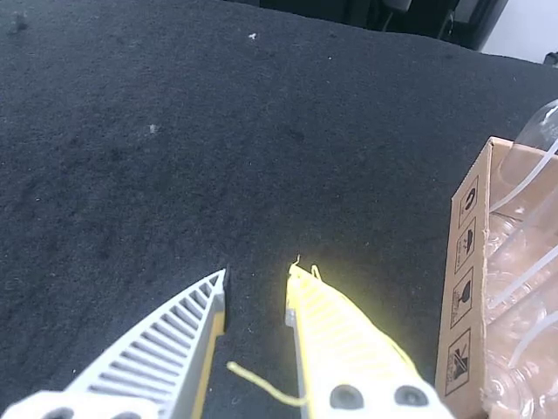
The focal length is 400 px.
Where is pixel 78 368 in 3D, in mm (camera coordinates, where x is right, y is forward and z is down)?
(-85, 178, 74)

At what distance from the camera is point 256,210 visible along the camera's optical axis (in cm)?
23.8

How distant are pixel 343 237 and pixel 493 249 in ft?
0.277

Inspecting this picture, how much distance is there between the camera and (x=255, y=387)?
179mm

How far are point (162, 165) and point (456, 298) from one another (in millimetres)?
185

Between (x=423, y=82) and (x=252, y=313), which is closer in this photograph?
(x=252, y=313)

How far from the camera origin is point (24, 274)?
204mm

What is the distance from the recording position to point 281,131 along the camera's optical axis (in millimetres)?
282

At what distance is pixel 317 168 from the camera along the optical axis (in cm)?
26.2

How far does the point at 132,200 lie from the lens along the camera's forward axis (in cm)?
23.7

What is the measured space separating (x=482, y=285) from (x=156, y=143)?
0.207 meters

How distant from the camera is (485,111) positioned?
309 mm

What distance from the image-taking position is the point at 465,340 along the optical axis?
164 mm

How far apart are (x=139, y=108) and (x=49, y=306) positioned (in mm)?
152

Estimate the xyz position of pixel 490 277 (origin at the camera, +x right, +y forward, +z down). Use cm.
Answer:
(12.0, 21.6, 4.0)

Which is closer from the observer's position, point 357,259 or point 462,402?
point 462,402

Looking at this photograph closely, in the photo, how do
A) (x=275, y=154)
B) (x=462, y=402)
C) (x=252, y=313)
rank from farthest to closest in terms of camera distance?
(x=275, y=154), (x=252, y=313), (x=462, y=402)

